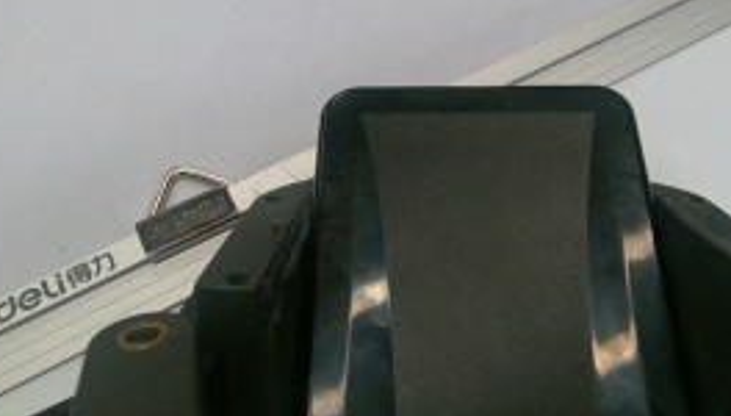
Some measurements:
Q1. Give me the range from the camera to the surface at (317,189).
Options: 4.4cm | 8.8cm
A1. 8.8cm

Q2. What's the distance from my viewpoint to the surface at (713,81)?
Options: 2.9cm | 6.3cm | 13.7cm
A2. 13.7cm

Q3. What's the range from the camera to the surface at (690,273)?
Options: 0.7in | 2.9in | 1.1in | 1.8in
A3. 2.9in

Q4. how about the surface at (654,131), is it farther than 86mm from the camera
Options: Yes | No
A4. Yes

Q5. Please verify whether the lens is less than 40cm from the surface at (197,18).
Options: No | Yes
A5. Yes

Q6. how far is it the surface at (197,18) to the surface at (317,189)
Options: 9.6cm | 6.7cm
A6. 9.6cm

